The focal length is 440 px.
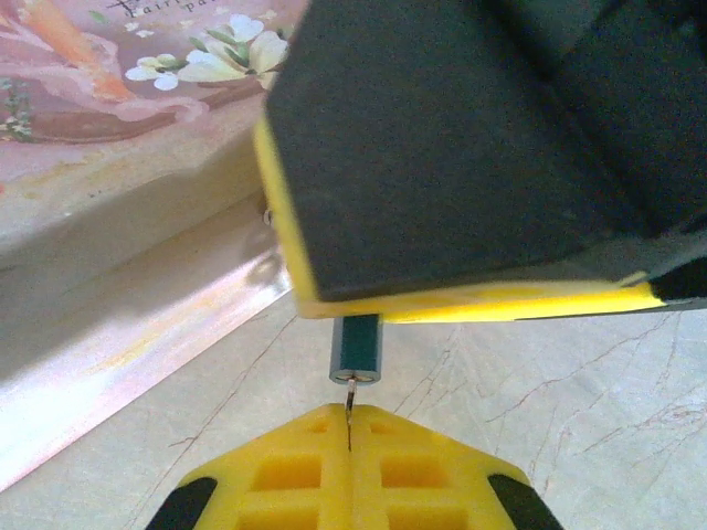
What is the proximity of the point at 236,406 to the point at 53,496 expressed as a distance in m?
0.055

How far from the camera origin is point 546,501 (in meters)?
0.134

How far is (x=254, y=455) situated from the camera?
0.231ft

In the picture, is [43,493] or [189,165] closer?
[189,165]

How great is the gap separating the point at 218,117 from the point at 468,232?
7.8 centimetres

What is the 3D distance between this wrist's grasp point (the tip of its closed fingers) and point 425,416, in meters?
0.059

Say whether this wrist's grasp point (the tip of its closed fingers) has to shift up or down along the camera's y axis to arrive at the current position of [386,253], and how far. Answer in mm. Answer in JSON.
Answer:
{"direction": "up", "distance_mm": 37}

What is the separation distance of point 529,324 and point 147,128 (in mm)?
144

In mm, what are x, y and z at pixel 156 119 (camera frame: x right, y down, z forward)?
(-42, -32, 95)

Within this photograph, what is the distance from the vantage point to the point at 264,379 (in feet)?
0.478

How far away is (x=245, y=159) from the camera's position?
10.3cm

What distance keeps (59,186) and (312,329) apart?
93mm

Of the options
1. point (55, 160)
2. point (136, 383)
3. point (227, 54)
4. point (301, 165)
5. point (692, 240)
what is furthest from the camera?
point (136, 383)

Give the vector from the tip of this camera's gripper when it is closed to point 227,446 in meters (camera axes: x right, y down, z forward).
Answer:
(-0.038, 0.021, 0.041)

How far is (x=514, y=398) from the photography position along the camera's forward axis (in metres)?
0.150

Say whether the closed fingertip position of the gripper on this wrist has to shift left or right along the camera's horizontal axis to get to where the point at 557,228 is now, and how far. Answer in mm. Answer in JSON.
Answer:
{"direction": "right", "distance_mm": 17}

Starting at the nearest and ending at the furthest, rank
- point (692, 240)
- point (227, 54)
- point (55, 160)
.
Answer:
point (692, 240) → point (55, 160) → point (227, 54)

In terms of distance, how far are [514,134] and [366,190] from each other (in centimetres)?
1.7

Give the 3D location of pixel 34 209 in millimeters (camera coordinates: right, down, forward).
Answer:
(-59, -11, 81)

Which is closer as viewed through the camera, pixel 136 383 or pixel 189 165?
pixel 189 165

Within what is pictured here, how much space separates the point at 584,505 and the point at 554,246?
138mm

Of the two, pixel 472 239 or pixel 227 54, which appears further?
pixel 227 54

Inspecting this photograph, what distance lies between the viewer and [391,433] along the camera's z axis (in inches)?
3.03

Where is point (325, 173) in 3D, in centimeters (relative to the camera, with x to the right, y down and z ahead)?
(-0.3, -1.2, 5.6)

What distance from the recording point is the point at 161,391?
14.1 centimetres

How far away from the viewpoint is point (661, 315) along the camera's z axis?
0.173m

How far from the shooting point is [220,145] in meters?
0.097
